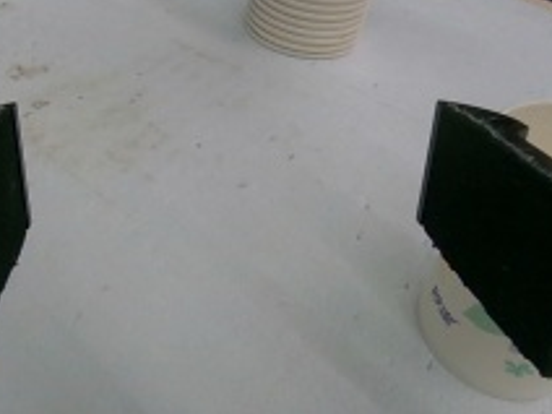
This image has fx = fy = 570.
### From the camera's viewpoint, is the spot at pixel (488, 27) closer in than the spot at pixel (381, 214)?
no

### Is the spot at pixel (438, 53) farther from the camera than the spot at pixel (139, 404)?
yes

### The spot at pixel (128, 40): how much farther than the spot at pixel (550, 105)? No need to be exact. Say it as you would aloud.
thirteen centimetres

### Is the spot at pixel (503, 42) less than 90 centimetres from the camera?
yes

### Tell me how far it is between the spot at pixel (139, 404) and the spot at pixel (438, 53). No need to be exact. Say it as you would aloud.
twenty-nine centimetres

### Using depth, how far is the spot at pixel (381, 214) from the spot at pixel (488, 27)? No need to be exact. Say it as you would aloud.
twenty-two centimetres

